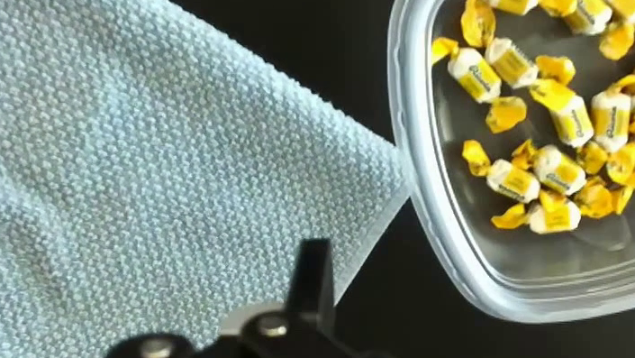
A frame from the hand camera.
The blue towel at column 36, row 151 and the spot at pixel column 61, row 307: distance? Somewhere around 7.3 cm.
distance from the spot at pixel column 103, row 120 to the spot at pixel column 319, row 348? Approximately 20.5 cm.
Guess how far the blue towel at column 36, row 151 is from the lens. I'd say 29.2 cm.
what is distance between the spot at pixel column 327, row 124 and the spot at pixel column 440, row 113 About 5.3 cm.
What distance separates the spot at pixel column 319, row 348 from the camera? Looks like 11.2 cm.
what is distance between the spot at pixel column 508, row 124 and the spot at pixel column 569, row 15 ~5.5 cm
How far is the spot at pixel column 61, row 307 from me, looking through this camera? Roughly 31.2 cm.
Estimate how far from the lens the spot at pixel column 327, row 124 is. The camera is 29.0 cm from the spot at pixel column 327, row 124.
